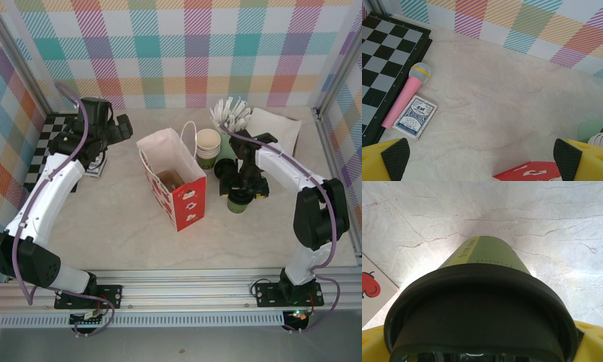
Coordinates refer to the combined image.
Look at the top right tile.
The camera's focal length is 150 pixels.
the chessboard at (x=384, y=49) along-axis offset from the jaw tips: 32.6 cm
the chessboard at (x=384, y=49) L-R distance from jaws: Left: 25.1 cm
